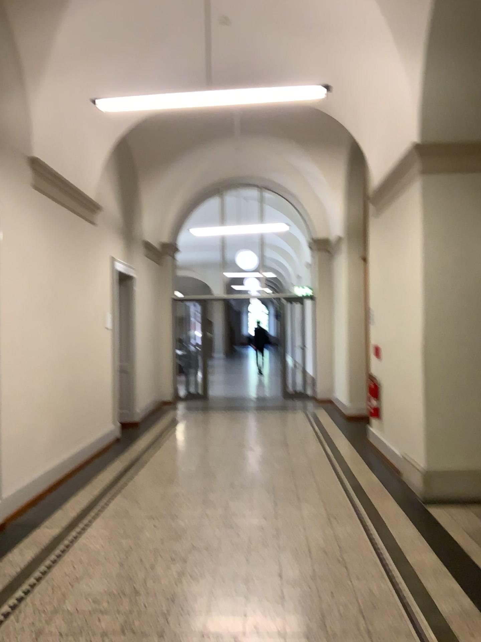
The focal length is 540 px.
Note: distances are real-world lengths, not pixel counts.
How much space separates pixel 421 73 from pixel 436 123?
437 mm

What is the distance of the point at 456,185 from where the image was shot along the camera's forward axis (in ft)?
15.3

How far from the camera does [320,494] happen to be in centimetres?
475

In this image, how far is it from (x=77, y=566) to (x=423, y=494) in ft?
9.29

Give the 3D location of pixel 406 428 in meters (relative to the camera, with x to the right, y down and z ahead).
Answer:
(1.53, 1.02, 4.99)

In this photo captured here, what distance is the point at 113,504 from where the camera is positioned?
4.48 meters

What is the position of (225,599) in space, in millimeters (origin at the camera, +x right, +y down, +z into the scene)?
(-87, 1520, 2918)

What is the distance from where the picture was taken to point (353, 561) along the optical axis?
338cm

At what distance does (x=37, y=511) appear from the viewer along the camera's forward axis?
14.0ft

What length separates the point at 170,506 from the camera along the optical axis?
445cm

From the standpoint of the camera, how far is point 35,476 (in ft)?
15.1

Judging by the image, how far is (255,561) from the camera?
3396 mm

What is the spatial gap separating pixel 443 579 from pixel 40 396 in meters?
3.53

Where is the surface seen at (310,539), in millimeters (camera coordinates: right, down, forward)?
(485, 1541, 3766)

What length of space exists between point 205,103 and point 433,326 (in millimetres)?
2631

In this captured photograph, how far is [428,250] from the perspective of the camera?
181 inches

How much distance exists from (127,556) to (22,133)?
140 inches
